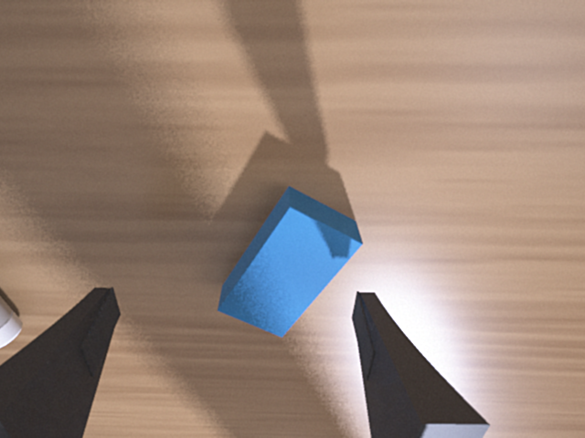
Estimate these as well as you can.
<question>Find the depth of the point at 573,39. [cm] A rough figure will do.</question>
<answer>11cm</answer>
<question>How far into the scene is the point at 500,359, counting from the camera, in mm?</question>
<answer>184mm</answer>
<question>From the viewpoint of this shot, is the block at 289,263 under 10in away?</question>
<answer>yes</answer>
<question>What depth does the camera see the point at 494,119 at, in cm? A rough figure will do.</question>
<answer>12cm</answer>
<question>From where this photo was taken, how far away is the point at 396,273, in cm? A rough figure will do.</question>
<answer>16cm</answer>
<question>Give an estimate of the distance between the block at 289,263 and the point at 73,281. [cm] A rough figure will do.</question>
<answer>9cm</answer>
